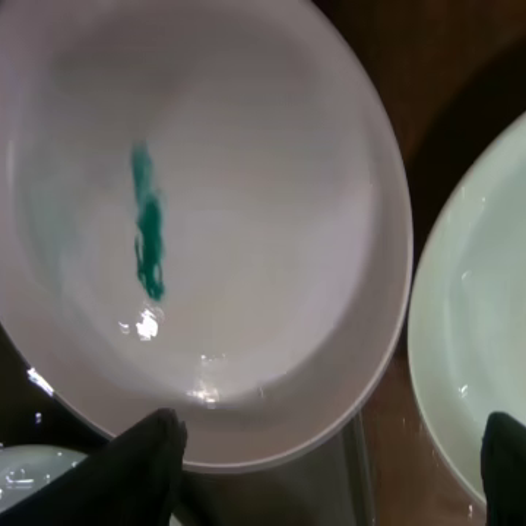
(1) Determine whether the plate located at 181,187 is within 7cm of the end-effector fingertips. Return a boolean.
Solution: False
